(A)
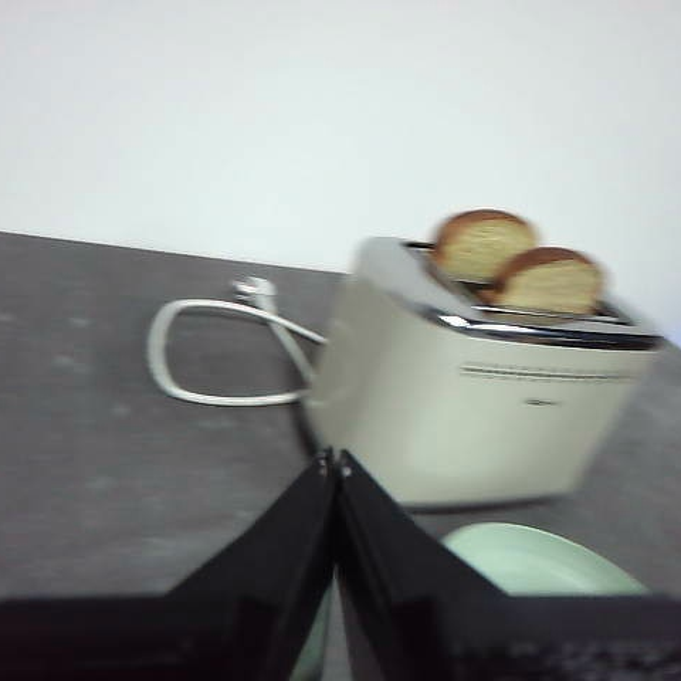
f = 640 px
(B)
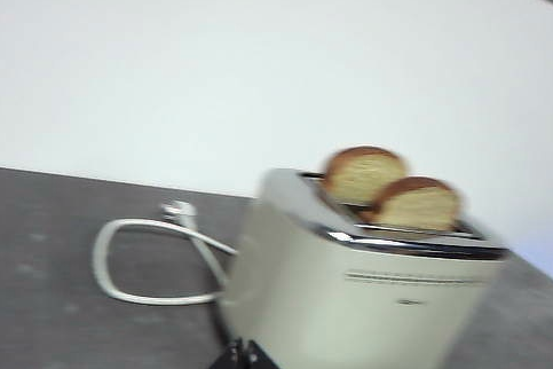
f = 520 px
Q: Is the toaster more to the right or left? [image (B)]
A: right
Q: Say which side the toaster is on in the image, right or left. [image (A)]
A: right
